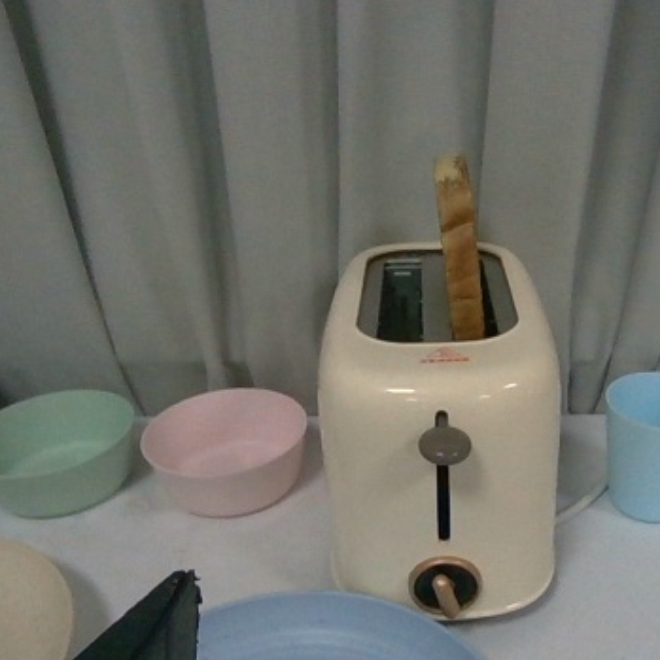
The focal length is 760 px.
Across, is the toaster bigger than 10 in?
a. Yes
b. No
b

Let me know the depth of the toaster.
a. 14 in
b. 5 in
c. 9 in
a

